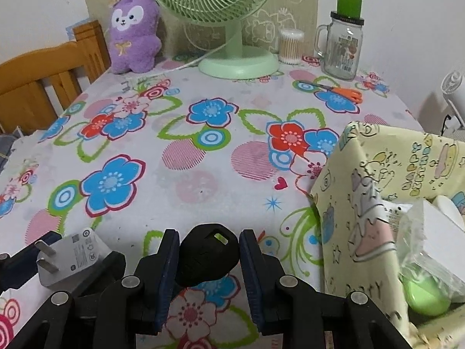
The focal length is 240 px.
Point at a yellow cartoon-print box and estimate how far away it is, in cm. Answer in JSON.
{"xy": [364, 183], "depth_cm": 11.0}
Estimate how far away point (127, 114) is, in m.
0.364
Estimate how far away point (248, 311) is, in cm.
15.8
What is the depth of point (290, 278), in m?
0.077
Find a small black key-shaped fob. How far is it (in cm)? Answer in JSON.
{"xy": [205, 260], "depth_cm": 11.3}
